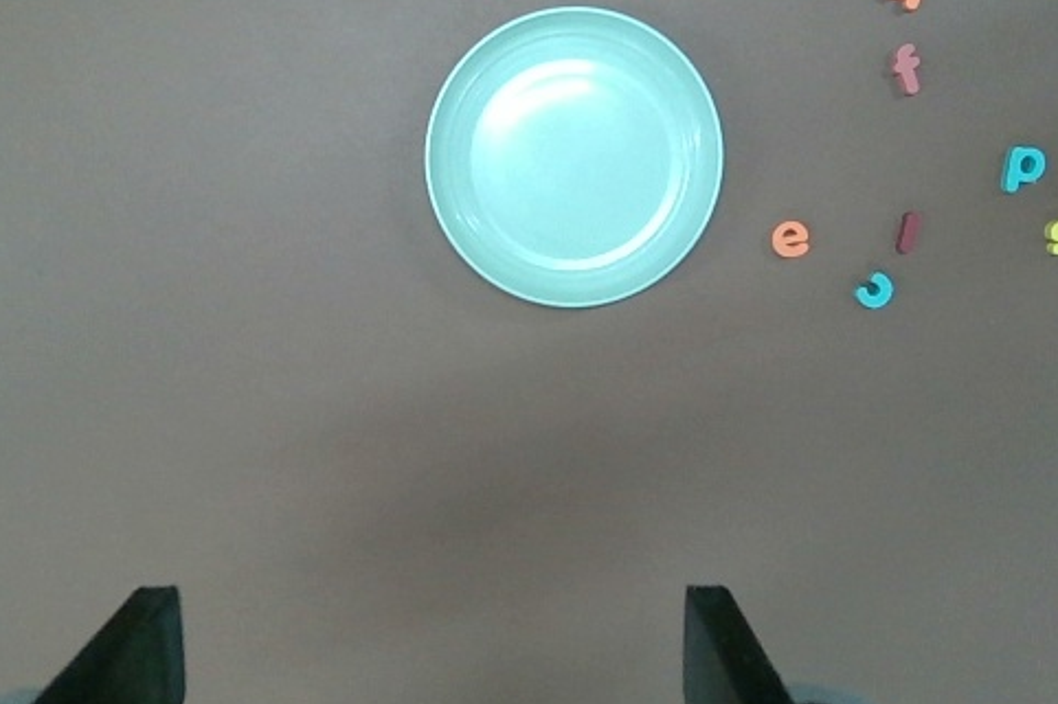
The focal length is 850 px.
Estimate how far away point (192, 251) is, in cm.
59.7
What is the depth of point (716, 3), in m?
0.575
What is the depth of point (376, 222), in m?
0.595
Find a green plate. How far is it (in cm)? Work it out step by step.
Location: (573, 143)
Edges: (469, 262), (680, 51)
Size in pixels = sqrt((680 - 469)^2 + (262 - 51)^2) = 298 px
Real size ≈ 19.7 cm
Distance from the camera = focal length * real size / size in pixels = 850 * 19.7 / 298 = 56.2 cm
